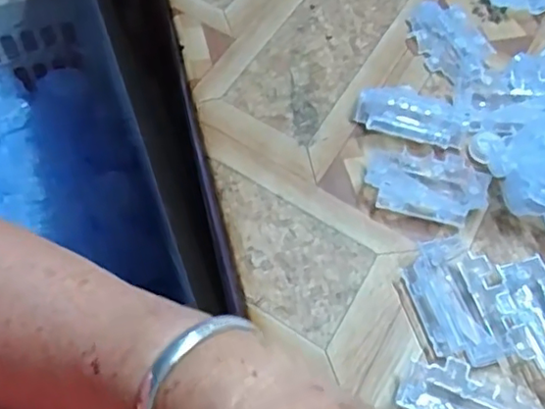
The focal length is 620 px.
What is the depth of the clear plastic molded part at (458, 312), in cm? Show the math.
Edges: (445, 238), (475, 368)
Physical span ≈ 6.9 cm
Span in the image = √((475 - 445)² + (368 - 238)²) = 133 px
Depth = focal length × physical span / span in the image = 620 × 6.9 / 133 = 32.2 cm
